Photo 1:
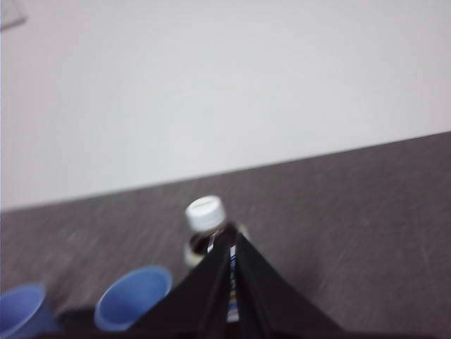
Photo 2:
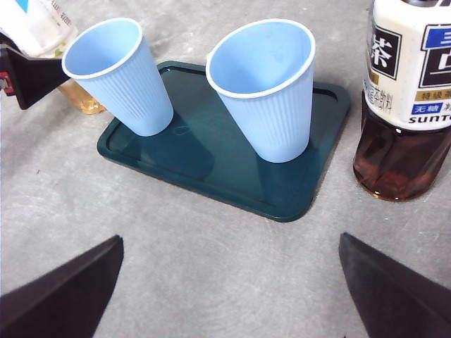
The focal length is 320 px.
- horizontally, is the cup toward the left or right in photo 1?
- left
